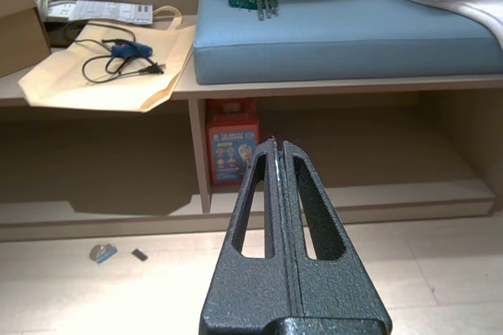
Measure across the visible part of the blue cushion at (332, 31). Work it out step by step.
Real size ≈ 56.9 cm
Endpoints: (195, 35), (486, 28)
Size in the image = √((486 − 195)² + (35 − 28)²) = 291 px
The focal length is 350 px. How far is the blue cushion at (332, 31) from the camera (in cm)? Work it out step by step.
Depth = focal length × real size ÷ size in the image = 350 × 56.9 ÷ 291 = 68.4 cm
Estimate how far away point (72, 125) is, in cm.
116.8
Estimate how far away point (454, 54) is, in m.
0.686
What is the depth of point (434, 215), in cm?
95.1
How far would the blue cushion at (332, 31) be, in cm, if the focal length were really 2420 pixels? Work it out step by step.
Depth = focal length × real size ÷ size in the image = 2420 × 56.9 ÷ 291 = 473.2 cm
